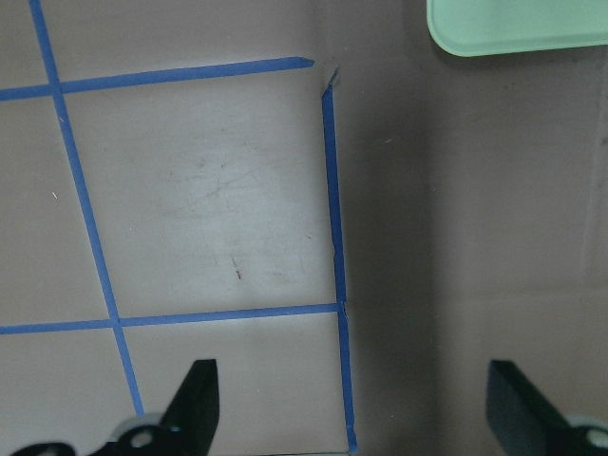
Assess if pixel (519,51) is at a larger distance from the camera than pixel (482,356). no
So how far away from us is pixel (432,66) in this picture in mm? 378
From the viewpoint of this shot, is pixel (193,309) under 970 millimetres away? yes
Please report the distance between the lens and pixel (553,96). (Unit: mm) 384
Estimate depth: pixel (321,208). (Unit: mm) 421
